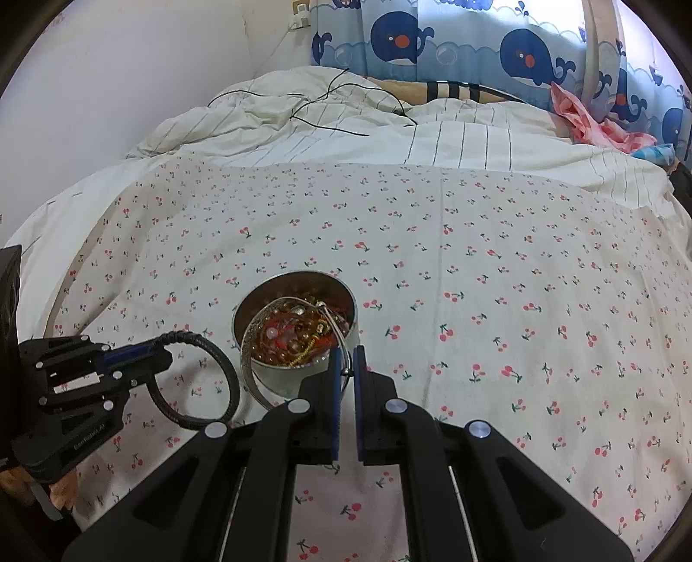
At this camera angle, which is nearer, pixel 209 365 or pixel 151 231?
pixel 209 365

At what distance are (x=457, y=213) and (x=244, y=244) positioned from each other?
0.288 meters

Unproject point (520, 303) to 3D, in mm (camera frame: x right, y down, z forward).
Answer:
(165, 13, 215)

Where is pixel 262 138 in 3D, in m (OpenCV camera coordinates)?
(-0.248, -0.442, 0.661)

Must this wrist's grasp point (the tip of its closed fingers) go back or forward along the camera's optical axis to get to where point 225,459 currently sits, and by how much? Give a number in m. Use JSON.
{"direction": "back", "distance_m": 0.072}

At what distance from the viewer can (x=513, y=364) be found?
0.578 feet

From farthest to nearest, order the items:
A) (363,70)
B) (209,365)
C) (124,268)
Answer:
(363,70) → (124,268) → (209,365)

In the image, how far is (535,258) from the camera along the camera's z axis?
0.251 metres

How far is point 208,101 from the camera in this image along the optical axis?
0.669m

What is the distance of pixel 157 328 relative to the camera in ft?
0.854

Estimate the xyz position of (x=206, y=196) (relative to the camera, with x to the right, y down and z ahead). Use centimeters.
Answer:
(-29.9, -20.0, 48.7)

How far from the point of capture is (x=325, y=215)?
0.359 m

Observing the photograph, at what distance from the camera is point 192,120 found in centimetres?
53.7

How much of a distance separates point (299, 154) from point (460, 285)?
1.569ft

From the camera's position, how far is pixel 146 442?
15.6 centimetres

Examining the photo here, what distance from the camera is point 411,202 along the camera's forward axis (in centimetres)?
35.5

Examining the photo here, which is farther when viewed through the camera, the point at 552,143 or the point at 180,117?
the point at 180,117

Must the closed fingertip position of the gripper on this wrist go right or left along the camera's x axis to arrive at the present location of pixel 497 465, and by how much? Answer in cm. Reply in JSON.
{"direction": "right", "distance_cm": 3.7}

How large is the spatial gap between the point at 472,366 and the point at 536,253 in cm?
18.0

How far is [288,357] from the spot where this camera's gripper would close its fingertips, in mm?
88

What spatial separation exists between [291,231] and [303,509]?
12.27 inches

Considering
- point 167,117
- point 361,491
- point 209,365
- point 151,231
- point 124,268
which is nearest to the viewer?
point 361,491

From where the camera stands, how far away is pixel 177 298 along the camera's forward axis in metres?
0.283

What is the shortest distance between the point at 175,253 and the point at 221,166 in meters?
0.343

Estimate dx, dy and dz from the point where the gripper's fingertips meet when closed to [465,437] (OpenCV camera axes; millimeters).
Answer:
(33, 7, -66)

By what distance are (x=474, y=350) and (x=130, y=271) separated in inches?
19.40
